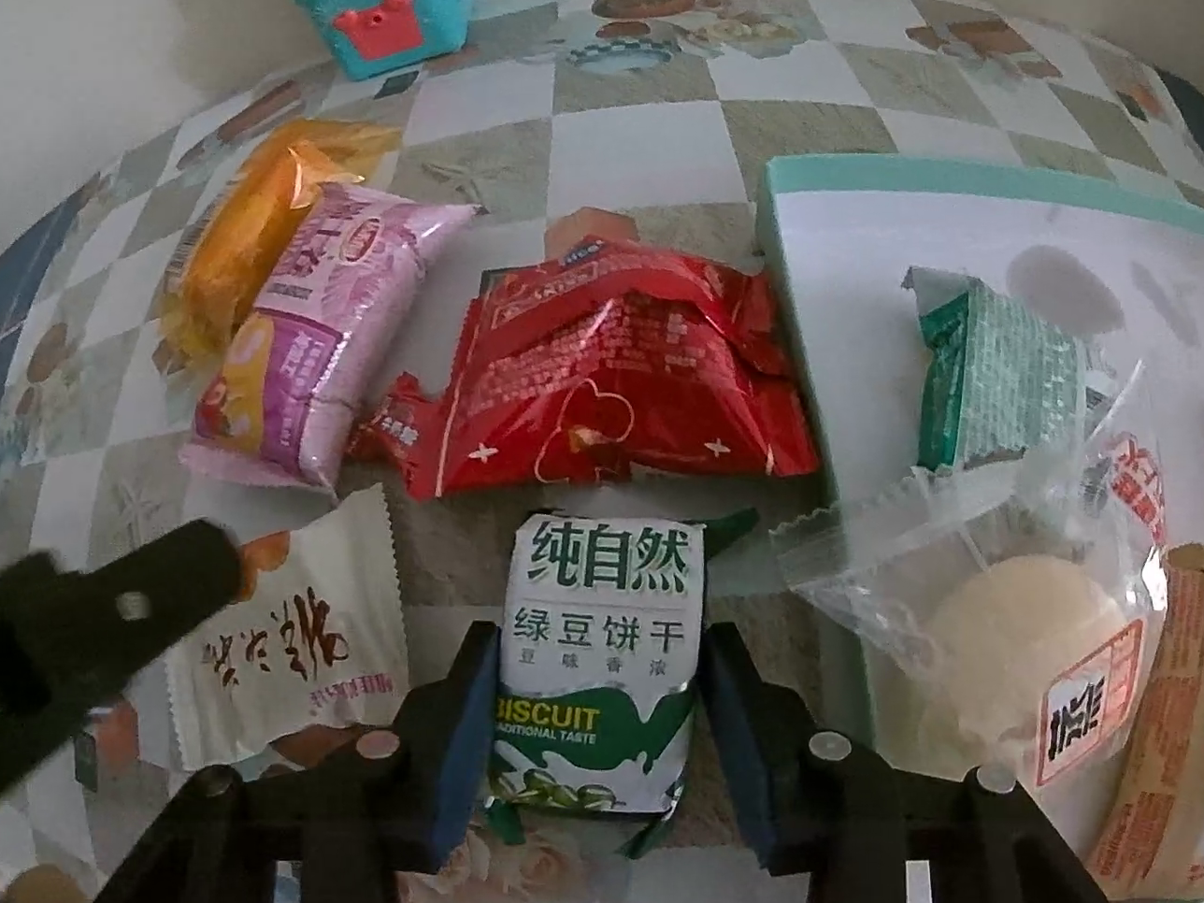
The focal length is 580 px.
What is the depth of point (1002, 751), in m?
0.07
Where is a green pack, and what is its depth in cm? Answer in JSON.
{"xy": [998, 379], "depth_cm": 10.8}
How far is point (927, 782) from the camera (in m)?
0.07
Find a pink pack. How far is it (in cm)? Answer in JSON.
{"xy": [325, 349], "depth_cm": 13.6}
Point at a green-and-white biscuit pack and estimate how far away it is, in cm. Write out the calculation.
Position in the image: (598, 667)
Endpoints: (498, 659), (693, 679)
Size in pixels = sqrt((693 - 498)^2 + (679 - 659)^2) = 196 px
Real size ≈ 3.8 cm
Distance = focal length * real size / size in pixels = 580 * 3.8 / 196 = 11.2 cm
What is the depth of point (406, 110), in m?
0.21
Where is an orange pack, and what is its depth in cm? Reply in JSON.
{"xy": [249, 237], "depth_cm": 15.6}
